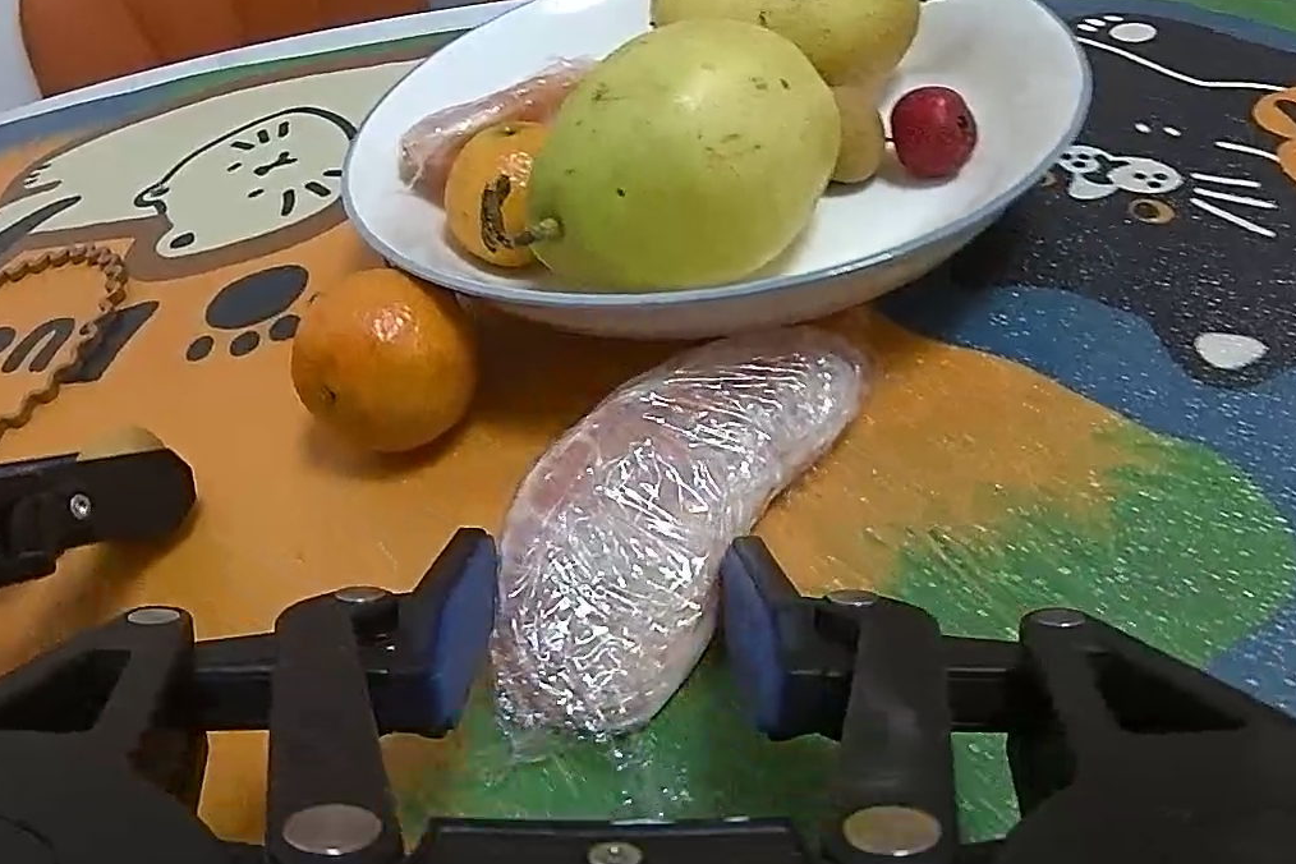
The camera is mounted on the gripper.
Going straight to the plastic-wrapped fruit located at x=675, y=491 from the loose orange located at x=382, y=359, does the wrist move toward the image's right or left side? Answer: Right
From the viewpoint of someone facing the lens, which side is the red berry located at x=932, y=133 on when compared to the loose orange located at x=382, y=359, right or left? Answer: Left
After turning the image a quarter turn counterclockwise, would the plastic-wrapped fruit located at x=675, y=491 sit below or above the red berry located at x=932, y=133? Answer: Below
If a torch held at the camera lights two identical objects, which ends up lit more weakly, the plastic-wrapped fruit located at x=675, y=491 or the red berry located at x=932, y=133? Answer: The red berry
If an ultrasonic sensor beside the lens pinged both, which echo would return first: the plastic-wrapped fruit located at x=675, y=491 or the red berry located at x=932, y=133? Answer: The plastic-wrapped fruit
